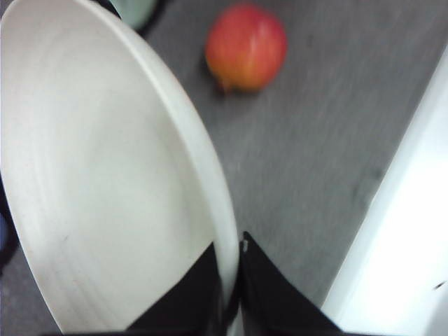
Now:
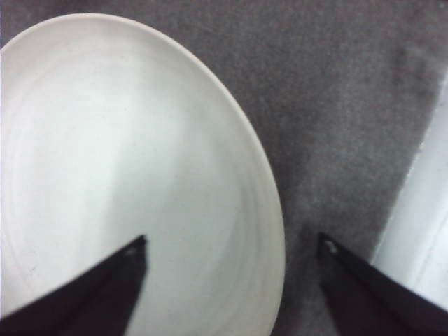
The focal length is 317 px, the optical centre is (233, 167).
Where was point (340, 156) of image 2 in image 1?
[327, 226]
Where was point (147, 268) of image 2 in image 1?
on the gripper
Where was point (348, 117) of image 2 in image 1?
[332, 210]
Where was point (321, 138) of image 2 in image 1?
[320, 217]
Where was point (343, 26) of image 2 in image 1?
[334, 173]
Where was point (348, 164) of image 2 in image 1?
[330, 230]
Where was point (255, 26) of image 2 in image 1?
[298, 163]
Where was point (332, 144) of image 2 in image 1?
[324, 220]
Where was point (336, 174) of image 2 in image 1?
[324, 234]
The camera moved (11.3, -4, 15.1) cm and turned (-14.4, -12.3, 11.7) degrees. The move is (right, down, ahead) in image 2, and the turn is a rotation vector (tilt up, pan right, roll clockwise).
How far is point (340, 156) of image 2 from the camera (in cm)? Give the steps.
In image 1: (327, 226)
Lens distortion: small
With the camera's turn undone = (327, 226) rotated by (14.4, 12.3, -11.7) degrees = (409, 118)
Parallax in x = 409 - 340 = 69 px
Pixels from centre = 409 - 233 = 176 px
Depth = (focal length × move right - pixels from centre × move ahead) / parallax = (317 × 11.3 - 176 × 15.1) / 69 = (3582.1 - 2657.6) / 69 = 924.5 / 69 = 13.4 cm
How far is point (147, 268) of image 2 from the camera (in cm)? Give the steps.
In image 1: it moves with the camera, so can't triangulate
Depth ≈ 12.2 cm
